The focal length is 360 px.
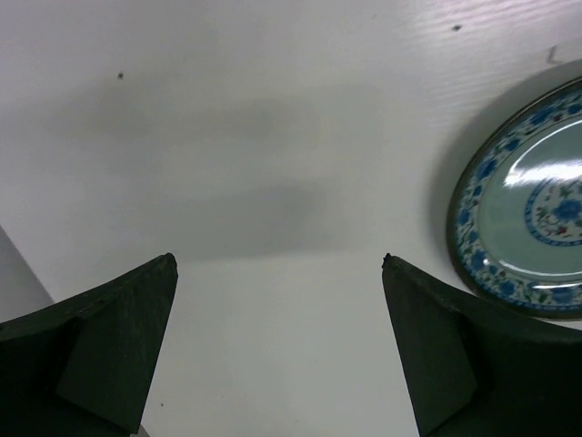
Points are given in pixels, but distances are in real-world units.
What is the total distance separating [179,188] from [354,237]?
115mm

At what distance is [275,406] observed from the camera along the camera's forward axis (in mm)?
328

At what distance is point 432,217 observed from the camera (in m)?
0.214

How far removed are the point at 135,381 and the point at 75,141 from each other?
0.168 meters

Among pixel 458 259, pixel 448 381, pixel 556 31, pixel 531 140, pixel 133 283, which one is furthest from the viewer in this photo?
pixel 458 259

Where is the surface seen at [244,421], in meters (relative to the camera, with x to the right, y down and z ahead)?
(-0.049, 0.199, 0.348)

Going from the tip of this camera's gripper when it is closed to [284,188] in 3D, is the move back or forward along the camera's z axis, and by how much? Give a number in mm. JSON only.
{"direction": "forward", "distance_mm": 66}

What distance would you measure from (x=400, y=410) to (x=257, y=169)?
24.7 centimetres

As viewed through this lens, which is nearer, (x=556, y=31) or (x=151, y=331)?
(x=151, y=331)

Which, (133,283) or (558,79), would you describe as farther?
(558,79)

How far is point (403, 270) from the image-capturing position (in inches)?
4.88

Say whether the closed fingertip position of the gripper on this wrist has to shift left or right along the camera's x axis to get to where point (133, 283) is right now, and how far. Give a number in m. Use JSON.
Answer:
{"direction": "left", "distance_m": 0.043}

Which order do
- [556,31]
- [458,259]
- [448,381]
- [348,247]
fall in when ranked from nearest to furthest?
[448,381], [556,31], [458,259], [348,247]

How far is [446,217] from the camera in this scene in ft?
0.650

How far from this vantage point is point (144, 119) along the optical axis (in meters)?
0.205

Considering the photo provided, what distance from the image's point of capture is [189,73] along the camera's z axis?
0.189 meters

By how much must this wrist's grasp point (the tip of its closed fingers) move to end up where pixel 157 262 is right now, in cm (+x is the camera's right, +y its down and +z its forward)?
(-4.4, -0.2, -1.6)

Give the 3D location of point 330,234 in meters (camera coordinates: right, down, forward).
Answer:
(0.023, 0.010, 0.228)

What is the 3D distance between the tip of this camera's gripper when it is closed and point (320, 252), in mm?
90

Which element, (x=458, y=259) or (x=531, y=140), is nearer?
(x=531, y=140)

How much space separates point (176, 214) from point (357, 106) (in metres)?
0.133

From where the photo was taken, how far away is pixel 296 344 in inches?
11.14

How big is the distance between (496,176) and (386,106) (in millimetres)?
71

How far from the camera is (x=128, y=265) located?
262 millimetres

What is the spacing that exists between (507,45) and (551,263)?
132 mm

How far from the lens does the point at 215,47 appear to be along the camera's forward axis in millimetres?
181

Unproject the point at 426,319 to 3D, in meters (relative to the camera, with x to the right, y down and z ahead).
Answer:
(0.038, 0.029, 0.101)
